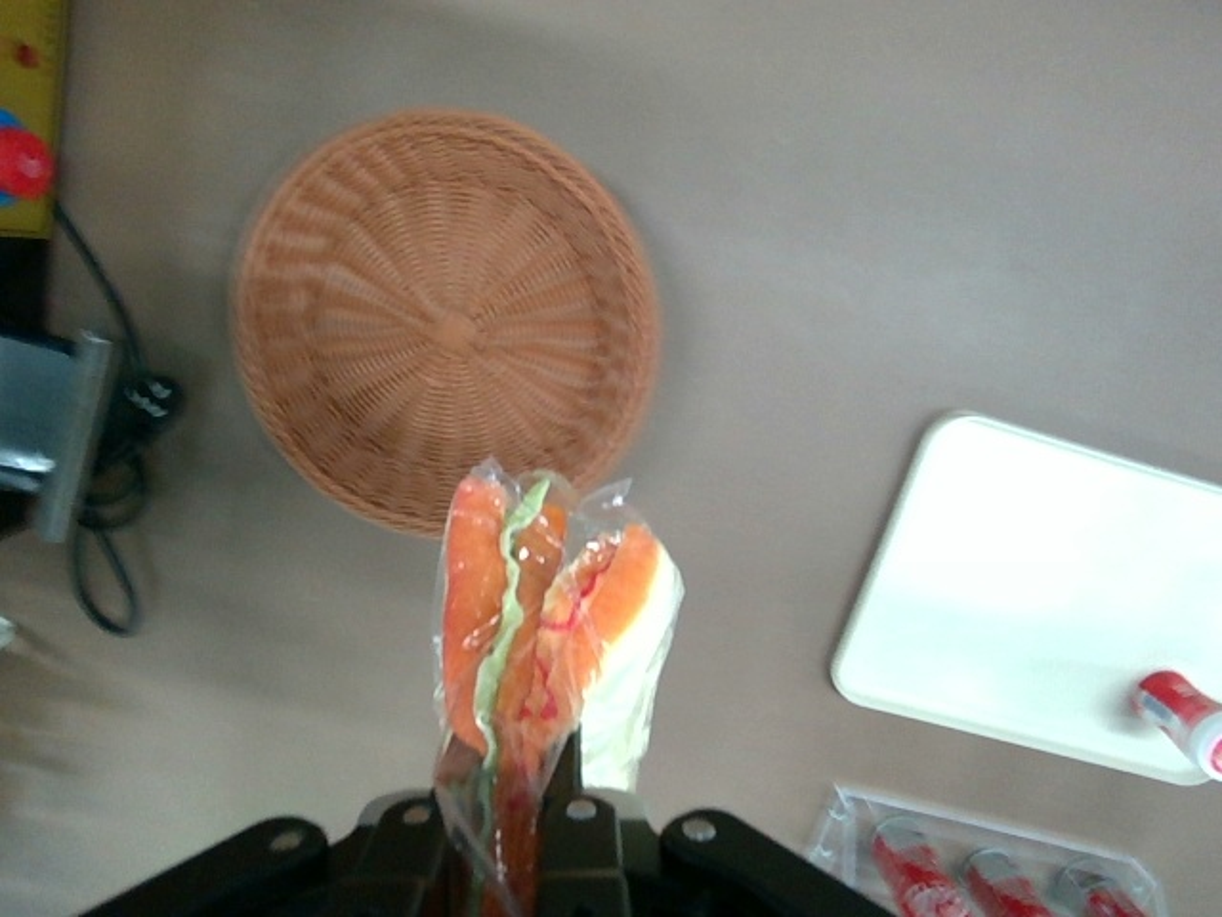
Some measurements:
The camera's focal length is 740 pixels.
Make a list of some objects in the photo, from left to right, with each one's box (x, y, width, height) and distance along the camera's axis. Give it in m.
- round wicker basket: [233, 111, 426, 424]; 0.543 m
- clear plastic container: [806, 787, 363, 130]; 0.675 m
- white rectangular tray: [832, 415, 390, 370]; 0.619 m
- red can: [873, 816, 99, 101]; 0.651 m

